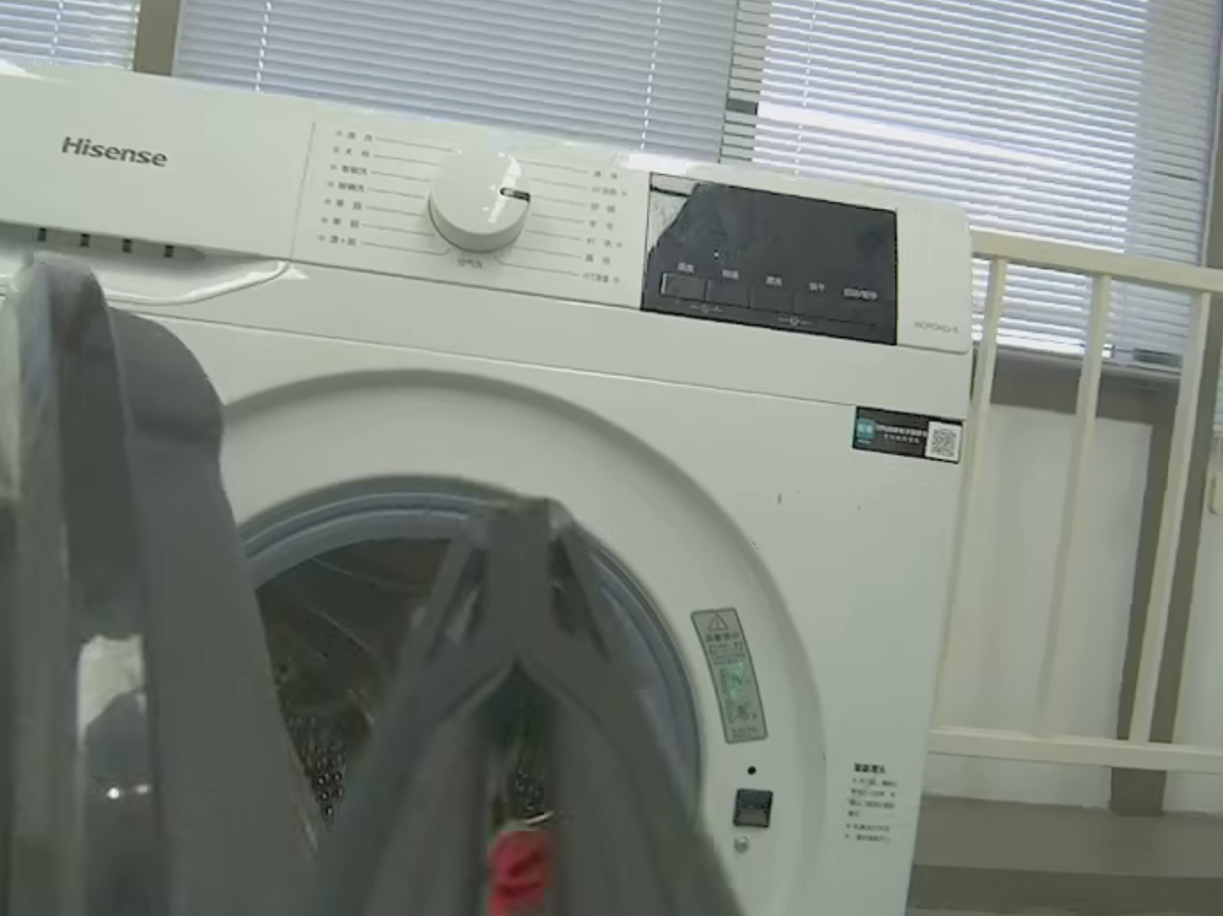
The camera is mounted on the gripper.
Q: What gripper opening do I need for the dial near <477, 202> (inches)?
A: 2.1 in, roughly.
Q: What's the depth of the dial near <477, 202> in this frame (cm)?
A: It's 46.4 cm away.
